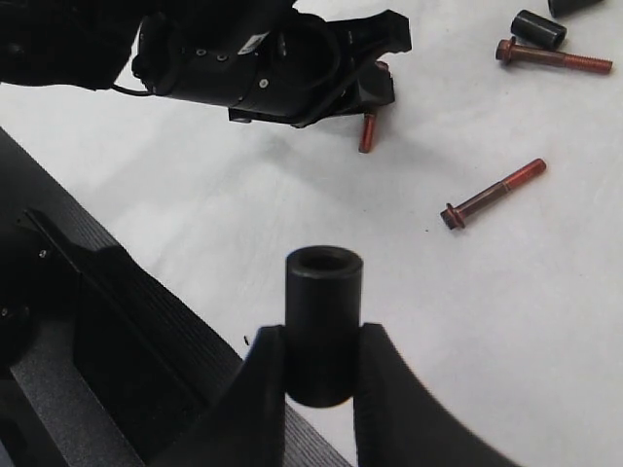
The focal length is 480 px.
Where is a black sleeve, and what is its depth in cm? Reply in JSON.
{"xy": [323, 311], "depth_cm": 10.2}
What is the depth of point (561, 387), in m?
0.286
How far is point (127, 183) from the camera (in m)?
0.497
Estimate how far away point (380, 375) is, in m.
0.090
